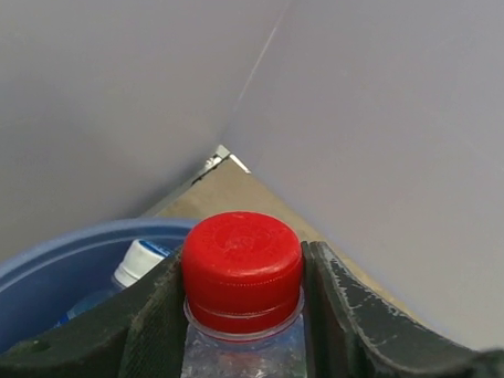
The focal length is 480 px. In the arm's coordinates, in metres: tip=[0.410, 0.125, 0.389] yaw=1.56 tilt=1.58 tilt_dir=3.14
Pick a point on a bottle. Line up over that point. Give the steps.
Bottle: at (243, 370)
Where the gripper would land: (254, 249)
Offset right in the picture ≈ 0.001 m
Offset up in the picture ≈ -0.033 m
Picture right, in the arm's axes = (cos(yaw), sin(yaw)) = (cos(1.56), sin(1.56)) = (0.011, 1.000)
Picture up, in the arm's axes = (-sin(yaw), cos(yaw)) = (-1.000, 0.011)
Move = offset right × picture right + offset up × picture up = 0.001 × (0.011, 1.000) + (-0.033) × (-1.000, 0.011) = (0.033, 0.001) m
Goal = tip + move = (0.410, 0.125) + (0.033, 0.001) = (0.443, 0.126) m
Distance to move = √(0.033² + 0.001²) = 0.033 m
Lined up before moving (within 0.02 m)? 0.033 ≥ 0.02, so no
